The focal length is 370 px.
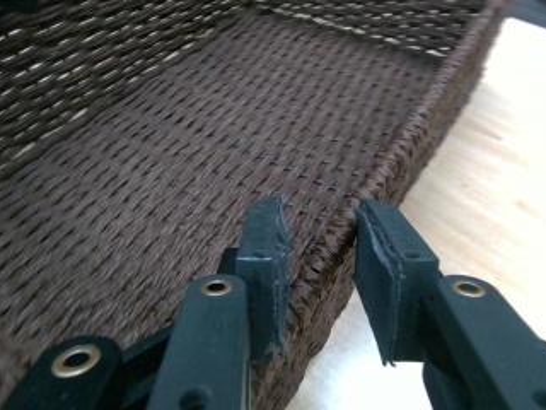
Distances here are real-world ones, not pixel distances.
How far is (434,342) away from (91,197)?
24.6cm

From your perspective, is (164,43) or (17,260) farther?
(164,43)

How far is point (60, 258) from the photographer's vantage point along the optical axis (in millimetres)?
229

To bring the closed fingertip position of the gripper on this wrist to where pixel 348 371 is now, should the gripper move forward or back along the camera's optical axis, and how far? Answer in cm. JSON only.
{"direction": "forward", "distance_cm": 8.2}

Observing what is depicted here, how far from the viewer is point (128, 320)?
0.203 metres

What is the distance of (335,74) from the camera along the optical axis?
324 mm

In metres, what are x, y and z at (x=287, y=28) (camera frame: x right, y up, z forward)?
(0.015, 0.178, 0.372)

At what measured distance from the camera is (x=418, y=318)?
0.074m

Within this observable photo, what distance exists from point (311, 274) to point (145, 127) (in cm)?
23.7

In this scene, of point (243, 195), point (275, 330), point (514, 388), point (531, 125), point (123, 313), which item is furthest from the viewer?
point (531, 125)

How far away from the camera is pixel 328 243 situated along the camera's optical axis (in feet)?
0.366

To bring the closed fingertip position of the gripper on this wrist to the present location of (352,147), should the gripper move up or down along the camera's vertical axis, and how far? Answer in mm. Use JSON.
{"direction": "up", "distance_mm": 48}

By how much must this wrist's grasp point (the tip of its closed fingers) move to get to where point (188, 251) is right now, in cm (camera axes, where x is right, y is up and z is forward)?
(-6.5, -2.2, 11.5)

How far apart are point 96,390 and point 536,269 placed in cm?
25.1

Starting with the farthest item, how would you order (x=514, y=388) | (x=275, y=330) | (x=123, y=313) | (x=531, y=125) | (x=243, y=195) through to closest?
(x=531, y=125) > (x=243, y=195) > (x=123, y=313) > (x=275, y=330) > (x=514, y=388)

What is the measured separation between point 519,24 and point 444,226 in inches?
11.57

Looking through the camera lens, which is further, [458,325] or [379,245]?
[379,245]

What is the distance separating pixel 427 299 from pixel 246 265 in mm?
37

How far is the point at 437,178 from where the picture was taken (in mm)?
266

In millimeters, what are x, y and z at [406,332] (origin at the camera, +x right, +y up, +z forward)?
(28, -27, 77)

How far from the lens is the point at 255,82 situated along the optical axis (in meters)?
0.322

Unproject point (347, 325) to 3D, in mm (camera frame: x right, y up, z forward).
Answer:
(42, -68, 207)

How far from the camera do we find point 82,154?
0.280 m

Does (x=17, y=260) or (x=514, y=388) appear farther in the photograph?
(x=17, y=260)

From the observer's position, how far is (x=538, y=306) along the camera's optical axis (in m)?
0.207

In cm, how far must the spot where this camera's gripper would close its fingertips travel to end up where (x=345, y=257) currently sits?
1.4

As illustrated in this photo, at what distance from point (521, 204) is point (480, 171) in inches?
1.41
